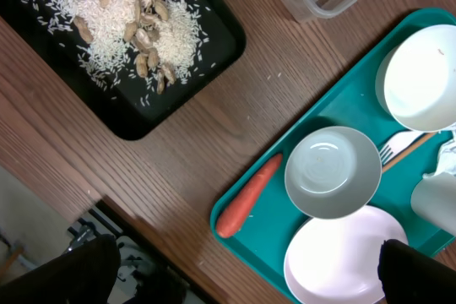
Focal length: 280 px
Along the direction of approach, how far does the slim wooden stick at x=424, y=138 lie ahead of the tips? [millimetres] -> 273 mm
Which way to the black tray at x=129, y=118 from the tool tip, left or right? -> left
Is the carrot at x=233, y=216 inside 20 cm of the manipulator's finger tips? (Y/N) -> N
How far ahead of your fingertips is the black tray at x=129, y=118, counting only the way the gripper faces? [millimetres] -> 257 mm
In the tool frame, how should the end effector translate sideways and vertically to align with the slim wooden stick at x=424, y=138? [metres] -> right 0.239 m; down 0.074 m
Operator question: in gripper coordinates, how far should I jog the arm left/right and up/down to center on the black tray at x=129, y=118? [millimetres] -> left 151 mm; down 41 mm
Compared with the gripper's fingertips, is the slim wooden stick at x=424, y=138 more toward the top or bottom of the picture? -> top
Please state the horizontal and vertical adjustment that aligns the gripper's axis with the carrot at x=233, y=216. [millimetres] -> left 21 mm; down 161 mm
